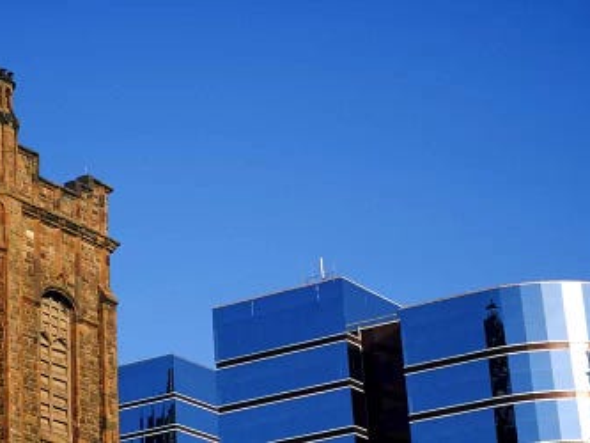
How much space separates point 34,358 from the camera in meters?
43.6

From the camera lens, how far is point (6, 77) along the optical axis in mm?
46422

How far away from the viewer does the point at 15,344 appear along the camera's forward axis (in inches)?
1689

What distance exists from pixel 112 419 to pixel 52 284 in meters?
3.80

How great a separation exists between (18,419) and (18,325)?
242 cm

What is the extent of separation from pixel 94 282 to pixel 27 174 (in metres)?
3.52

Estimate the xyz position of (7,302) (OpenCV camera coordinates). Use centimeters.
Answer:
(-689, 193, 4316)

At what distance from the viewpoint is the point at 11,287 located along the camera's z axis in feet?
142

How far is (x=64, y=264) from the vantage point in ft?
151

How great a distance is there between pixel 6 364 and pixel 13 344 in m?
0.60

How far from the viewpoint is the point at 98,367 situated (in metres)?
46.2

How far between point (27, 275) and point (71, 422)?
3.79 m

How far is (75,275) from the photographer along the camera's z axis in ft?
151

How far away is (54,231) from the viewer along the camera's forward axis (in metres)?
45.9

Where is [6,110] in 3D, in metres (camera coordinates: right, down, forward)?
(-7.36, -2.82, 45.86)

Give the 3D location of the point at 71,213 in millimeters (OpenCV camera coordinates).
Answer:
(-5808, -207, 46865)

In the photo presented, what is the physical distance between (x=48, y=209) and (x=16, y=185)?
130 centimetres

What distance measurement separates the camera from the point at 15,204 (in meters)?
44.5
